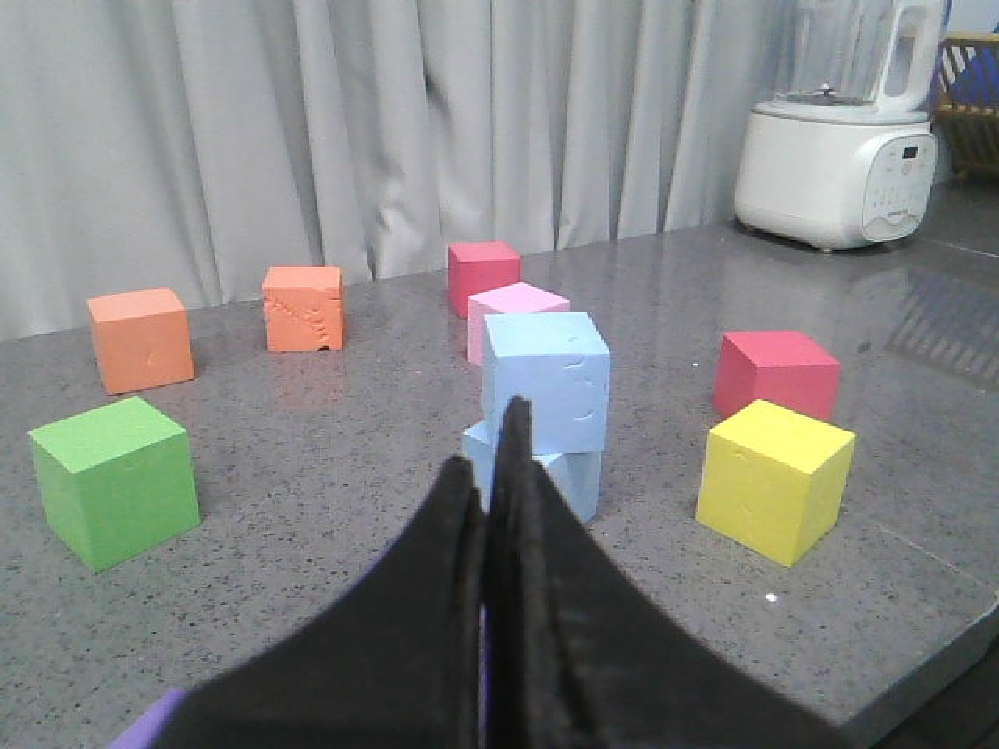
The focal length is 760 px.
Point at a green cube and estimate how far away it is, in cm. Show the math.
Location: (113, 464)
Edges: (44, 506), (188, 460)
Size in pixels = √((188 - 44)² + (506 - 460)²) = 151 px
Real size ≈ 8.1 cm
Distance from the camera = focal length · real size / size in pixels = 760 · 8.1 / 151 = 40.8 cm
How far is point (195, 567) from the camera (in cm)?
41.1
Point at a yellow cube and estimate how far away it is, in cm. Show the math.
Location: (775, 461)
Edges: (706, 458), (838, 506)
Size in pixels = √((838 - 706)² + (506 - 458)²) = 140 px
Real size ≈ 8.3 cm
Distance from the camera = focal length · real size / size in pixels = 760 · 8.3 / 140 = 45.1 cm
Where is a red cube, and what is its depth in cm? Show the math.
Location: (782, 367)
Edges: (717, 373), (839, 376)
Size in pixels = √((839 - 717)² + (376 - 373)²) = 122 px
Real size ≈ 8.4 cm
Distance from the camera = focal length · real size / size in pixels = 760 · 8.4 / 122 = 52.3 cm
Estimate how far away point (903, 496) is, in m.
0.491
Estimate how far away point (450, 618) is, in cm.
7.5
